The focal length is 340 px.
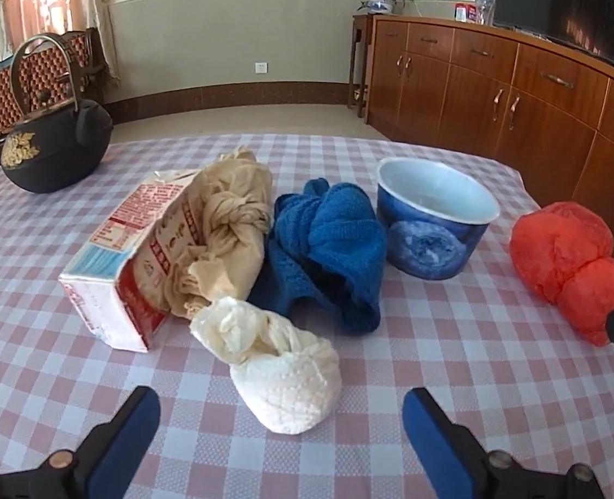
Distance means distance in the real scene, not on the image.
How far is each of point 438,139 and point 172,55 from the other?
73.40 inches

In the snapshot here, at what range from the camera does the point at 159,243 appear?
16.7cm

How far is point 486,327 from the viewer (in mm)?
174

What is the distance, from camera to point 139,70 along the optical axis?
195.8 centimetres

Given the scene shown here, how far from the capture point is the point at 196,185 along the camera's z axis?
199 mm

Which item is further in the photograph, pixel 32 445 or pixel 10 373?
pixel 10 373

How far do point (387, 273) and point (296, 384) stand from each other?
11.1 centimetres

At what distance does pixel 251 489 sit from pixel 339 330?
0.297 feet

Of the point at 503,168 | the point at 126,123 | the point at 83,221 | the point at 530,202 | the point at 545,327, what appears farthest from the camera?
the point at 126,123

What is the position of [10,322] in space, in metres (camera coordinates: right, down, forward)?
(-0.198, 0.040, 0.153)

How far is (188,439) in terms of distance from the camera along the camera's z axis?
116 mm

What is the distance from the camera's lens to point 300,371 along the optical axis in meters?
0.116

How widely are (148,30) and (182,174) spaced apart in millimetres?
2442

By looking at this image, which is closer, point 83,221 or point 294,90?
point 83,221

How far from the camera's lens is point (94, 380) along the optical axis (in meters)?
0.132

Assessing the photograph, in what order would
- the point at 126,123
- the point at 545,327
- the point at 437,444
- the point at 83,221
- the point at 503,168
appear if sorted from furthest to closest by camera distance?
the point at 126,123 → the point at 503,168 → the point at 83,221 → the point at 545,327 → the point at 437,444

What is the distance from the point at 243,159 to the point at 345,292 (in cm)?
13.3

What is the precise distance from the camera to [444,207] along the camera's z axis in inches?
9.24

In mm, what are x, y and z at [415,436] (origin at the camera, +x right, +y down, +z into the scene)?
(36, 58, 90)

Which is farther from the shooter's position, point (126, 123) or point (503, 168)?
point (126, 123)

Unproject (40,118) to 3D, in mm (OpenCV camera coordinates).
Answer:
(-276, -156, 251)

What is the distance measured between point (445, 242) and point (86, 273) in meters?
0.187

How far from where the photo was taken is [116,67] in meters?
1.878
